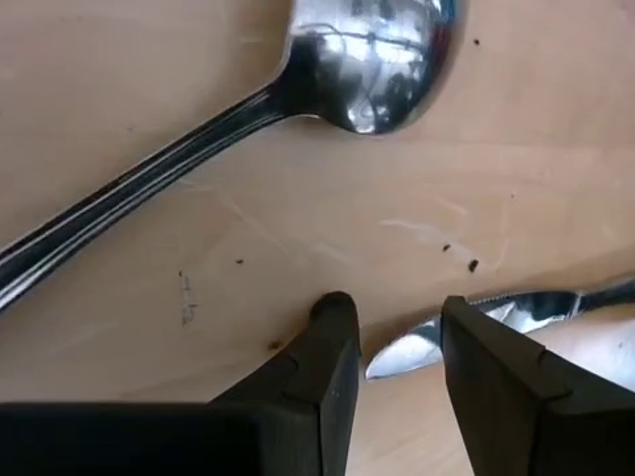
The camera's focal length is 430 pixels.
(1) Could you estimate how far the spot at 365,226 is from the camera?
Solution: The spot at 365,226 sits about 10.8 cm away.
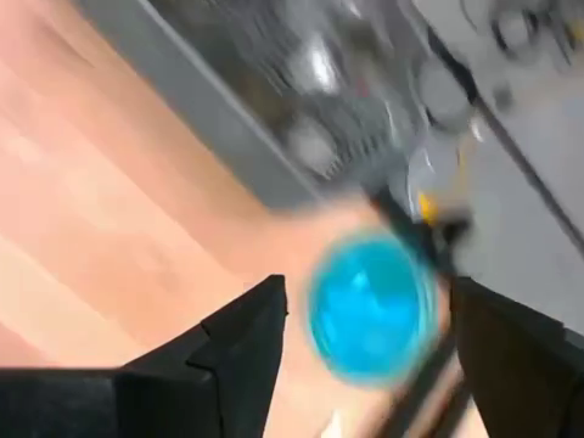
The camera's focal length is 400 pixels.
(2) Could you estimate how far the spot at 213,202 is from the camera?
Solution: The spot at 213,202 sits about 37.6 cm away.
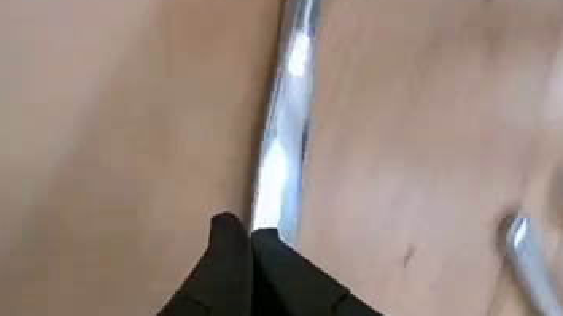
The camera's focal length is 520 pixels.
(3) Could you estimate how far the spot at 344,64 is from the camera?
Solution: The spot at 344,64 sits about 16.0 cm away.
